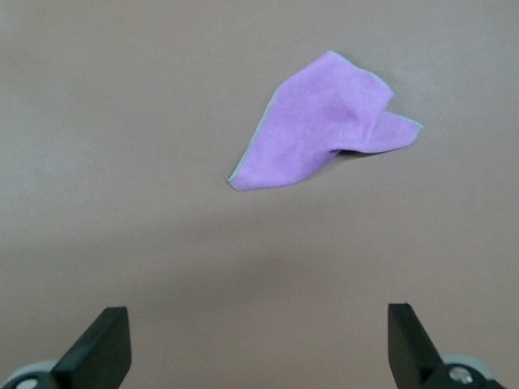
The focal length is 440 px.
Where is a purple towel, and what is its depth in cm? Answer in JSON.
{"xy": [326, 110], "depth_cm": 60.0}
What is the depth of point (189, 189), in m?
0.616
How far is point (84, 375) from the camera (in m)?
0.116
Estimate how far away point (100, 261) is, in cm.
62.5
